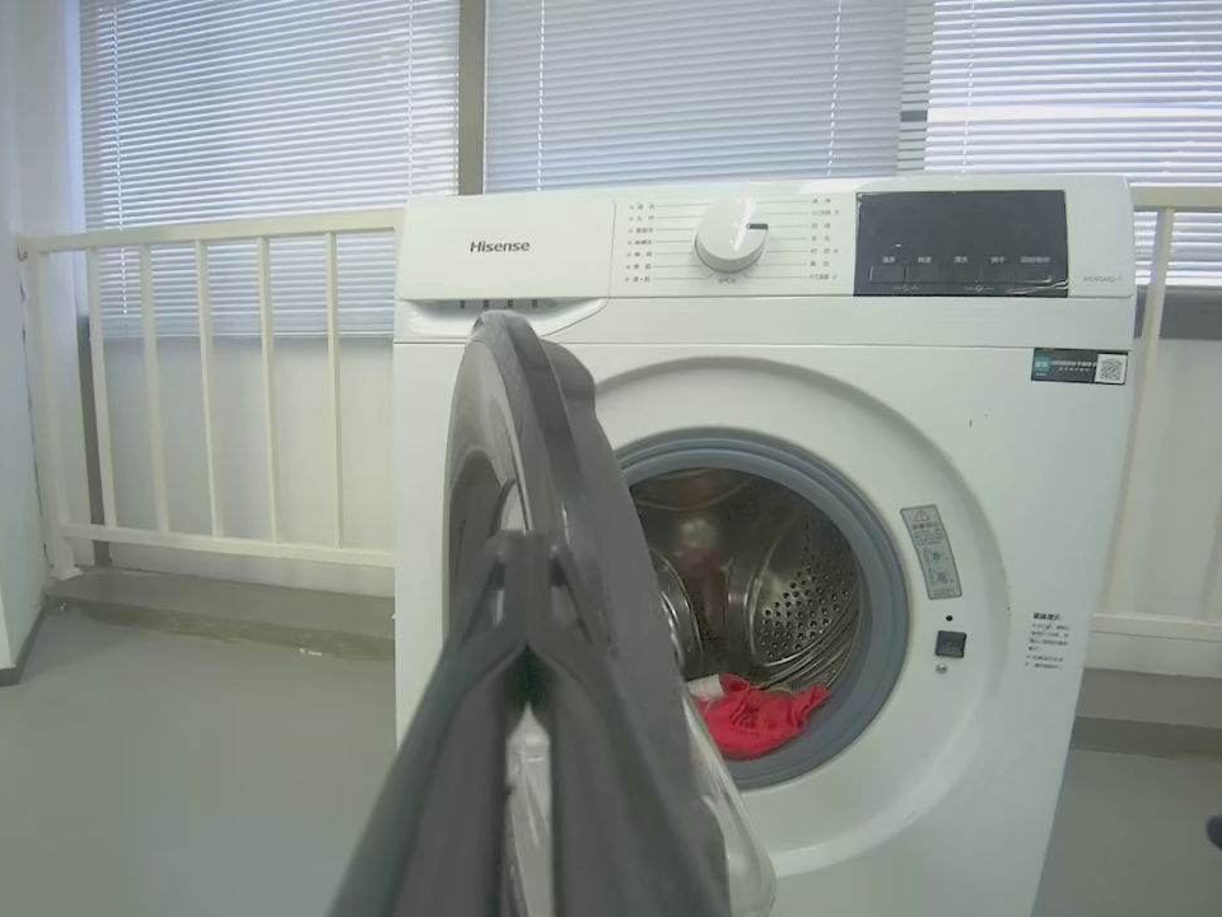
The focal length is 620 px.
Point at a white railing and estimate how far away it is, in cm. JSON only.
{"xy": [369, 220], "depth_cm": 138.5}
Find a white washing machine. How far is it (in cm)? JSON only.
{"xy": [850, 339], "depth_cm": 49.7}
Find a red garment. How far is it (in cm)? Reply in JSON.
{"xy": [755, 717], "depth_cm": 62.1}
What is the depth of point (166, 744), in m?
1.226
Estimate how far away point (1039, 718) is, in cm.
49.8
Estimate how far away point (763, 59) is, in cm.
129.0
